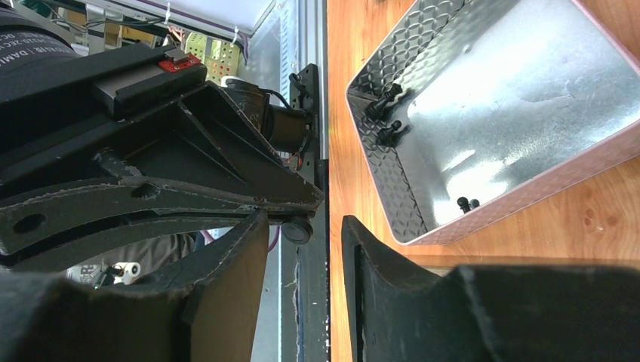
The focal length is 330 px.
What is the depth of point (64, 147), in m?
0.105
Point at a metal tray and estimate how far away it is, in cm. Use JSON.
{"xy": [516, 107], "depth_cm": 23.1}
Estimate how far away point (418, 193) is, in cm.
29.6
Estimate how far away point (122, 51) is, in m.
0.129
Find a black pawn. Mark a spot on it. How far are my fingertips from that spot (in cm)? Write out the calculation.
Where the fingertips would meet: pixel (303, 218), depth ≈ 14.9 cm
Black pawn: pixel (376, 105), depth ≈ 32.9 cm
Forward = object depth - fingertip depth = 32.9 - 14.9 = 18.0 cm
Right of the fingertips ≈ 6.7 cm
Down from the fingertips ≈ -9.2 cm
Straight-line distance = √(forward² + right² + down²) = √(18.0² + 6.7² + (-9.2)²) = 21.3 cm
